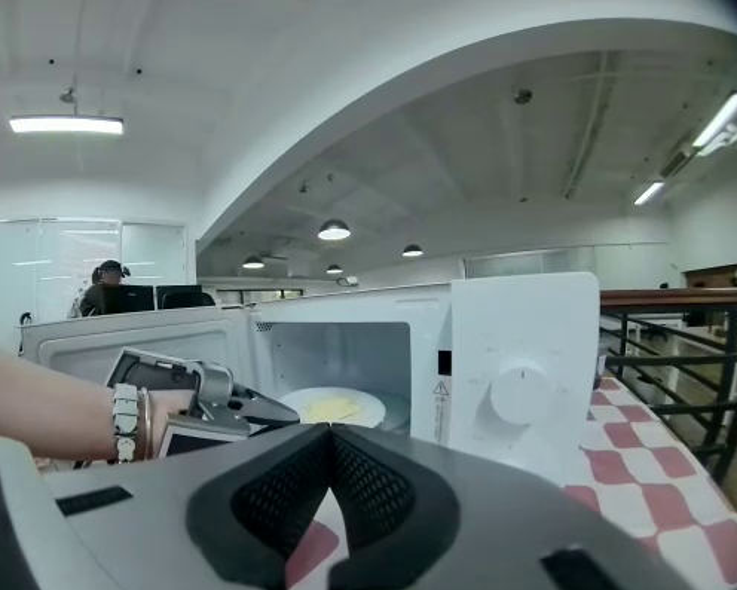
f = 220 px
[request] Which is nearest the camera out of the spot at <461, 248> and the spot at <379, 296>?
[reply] the spot at <379, 296>
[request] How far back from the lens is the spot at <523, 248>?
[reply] 4.51 meters
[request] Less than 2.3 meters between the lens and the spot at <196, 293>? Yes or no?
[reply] yes
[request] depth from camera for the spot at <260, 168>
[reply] 1.67 meters
